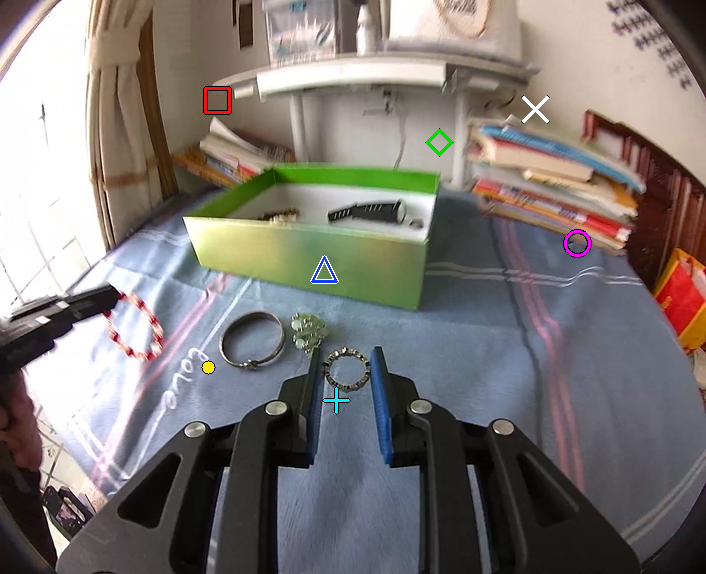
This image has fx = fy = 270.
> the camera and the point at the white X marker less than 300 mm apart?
Nope
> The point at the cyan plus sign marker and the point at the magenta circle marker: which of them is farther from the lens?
The point at the magenta circle marker
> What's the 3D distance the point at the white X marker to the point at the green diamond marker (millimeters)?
254 mm
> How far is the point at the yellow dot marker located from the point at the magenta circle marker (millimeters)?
516 mm
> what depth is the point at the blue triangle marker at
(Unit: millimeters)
248 mm
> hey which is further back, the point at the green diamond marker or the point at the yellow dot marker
The point at the green diamond marker
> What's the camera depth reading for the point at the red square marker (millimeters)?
545 mm
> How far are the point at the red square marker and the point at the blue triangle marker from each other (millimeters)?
663 mm
